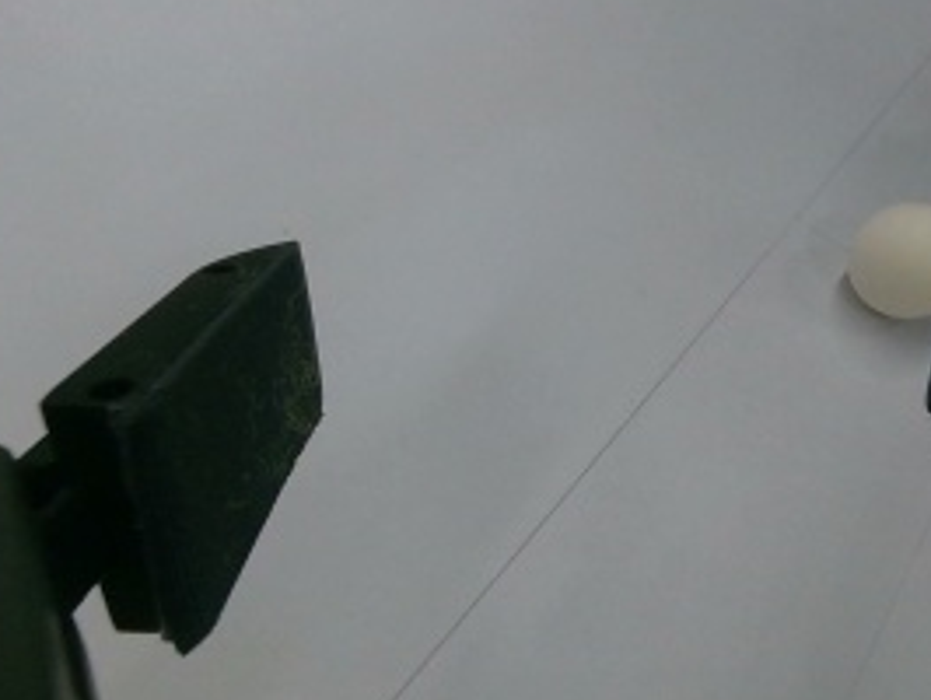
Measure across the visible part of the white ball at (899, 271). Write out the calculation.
Real size ≈ 3.7 cm
Edge pixels: (887, 312), (920, 205)
Size in pixels = √((920 - 887)² + (312 - 205)²) = 112 px
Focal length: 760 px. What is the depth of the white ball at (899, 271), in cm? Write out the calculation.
Distance from the camera = focal length · real size / size in pixels = 760 · 3.7 / 112 = 25.1 cm
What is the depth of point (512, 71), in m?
0.314
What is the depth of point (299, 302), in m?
0.094
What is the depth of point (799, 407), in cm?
24.8
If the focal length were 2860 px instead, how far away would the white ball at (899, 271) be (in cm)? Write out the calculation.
Distance from the camera = focal length · real size / size in pixels = 2860 · 3.7 / 112 = 94.5 cm
